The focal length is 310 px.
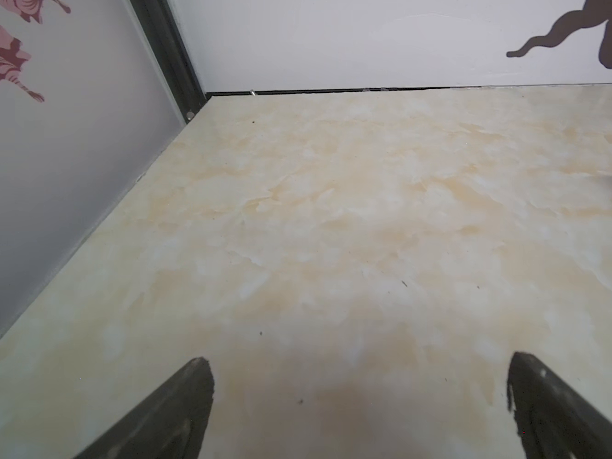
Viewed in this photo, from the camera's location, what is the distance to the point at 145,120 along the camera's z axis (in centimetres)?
41.1

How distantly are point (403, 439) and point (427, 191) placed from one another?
170mm

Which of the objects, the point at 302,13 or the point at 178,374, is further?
the point at 302,13

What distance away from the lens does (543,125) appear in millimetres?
284

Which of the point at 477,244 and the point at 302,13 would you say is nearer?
the point at 477,244

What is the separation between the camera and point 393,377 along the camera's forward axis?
169 mm

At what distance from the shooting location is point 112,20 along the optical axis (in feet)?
1.23

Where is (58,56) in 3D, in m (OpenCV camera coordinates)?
(-0.231, -0.156, 0.324)

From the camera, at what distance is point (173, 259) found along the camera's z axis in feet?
0.83

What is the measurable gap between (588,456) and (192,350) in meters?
0.19

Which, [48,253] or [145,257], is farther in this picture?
[48,253]

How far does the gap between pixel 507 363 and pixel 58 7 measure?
46.6 centimetres

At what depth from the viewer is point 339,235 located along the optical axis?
238mm

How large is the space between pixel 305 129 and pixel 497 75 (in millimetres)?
276

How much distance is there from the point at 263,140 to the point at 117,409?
0.24m

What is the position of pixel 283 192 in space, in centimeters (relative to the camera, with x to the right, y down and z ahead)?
(-1.7, -3.2, 28.2)

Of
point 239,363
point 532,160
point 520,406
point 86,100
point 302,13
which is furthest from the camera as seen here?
point 302,13

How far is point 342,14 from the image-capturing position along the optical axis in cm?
37.1

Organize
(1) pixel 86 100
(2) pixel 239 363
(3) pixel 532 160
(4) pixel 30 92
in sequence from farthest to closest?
(1) pixel 86 100, (4) pixel 30 92, (3) pixel 532 160, (2) pixel 239 363

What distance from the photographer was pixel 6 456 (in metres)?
0.19

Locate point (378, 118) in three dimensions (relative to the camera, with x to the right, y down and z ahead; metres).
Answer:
(0.085, -0.121, 0.339)

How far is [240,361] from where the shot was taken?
0.19m

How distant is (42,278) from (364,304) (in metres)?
0.29
